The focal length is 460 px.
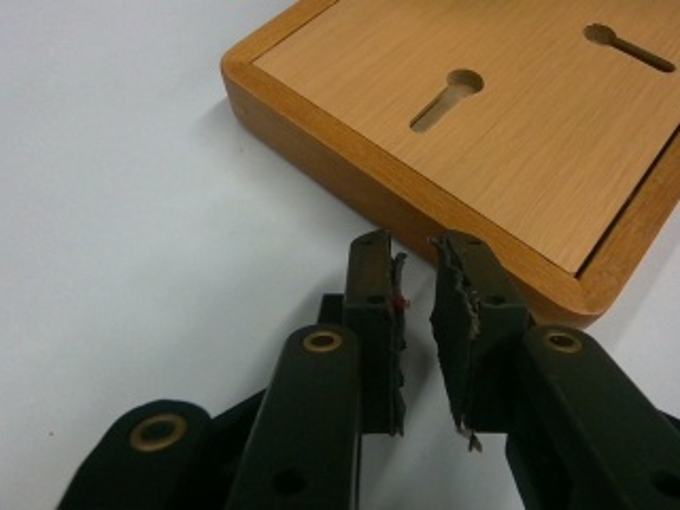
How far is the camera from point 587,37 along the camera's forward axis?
0.445ft

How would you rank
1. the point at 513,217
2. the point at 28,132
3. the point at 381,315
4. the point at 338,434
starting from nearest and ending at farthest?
the point at 338,434 < the point at 381,315 < the point at 513,217 < the point at 28,132

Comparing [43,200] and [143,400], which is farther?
[43,200]

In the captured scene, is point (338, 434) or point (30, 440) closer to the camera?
point (338, 434)

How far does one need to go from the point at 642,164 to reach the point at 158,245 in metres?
0.129

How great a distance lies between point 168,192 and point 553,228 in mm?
107

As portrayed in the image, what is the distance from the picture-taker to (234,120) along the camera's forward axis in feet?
0.497

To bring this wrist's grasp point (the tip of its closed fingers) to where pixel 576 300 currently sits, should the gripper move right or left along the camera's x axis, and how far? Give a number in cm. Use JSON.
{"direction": "right", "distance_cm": 3.2}

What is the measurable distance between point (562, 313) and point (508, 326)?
0.039 metres

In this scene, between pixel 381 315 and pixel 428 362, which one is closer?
pixel 381 315

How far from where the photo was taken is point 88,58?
0.554ft

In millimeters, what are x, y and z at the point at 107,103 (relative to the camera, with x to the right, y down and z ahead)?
(-77, -51, 158)

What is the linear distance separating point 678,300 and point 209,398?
0.121 m

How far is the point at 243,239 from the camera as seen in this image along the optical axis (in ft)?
0.430

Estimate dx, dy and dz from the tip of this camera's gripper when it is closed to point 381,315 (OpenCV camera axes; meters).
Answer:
(-0.011, 0.001, -0.044)

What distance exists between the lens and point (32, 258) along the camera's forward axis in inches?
5.21

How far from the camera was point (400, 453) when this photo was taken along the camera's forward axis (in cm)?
10.2

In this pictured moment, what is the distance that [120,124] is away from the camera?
153 millimetres

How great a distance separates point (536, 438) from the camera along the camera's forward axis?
5.9 centimetres

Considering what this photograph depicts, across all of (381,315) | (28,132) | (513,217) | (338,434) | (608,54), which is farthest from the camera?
(28,132)

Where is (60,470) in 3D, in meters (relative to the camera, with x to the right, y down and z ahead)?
(-0.062, 0.048, 0.106)

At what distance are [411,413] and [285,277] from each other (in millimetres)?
47

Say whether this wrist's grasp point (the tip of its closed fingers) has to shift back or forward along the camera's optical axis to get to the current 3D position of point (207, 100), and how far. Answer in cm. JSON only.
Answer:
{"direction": "forward", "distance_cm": 4.3}

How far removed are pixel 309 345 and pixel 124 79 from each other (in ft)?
0.464

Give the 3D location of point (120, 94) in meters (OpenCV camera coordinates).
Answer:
(-0.074, -0.054, 0.160)

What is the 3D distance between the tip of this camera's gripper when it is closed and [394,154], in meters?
0.033

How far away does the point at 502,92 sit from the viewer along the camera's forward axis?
12.2cm
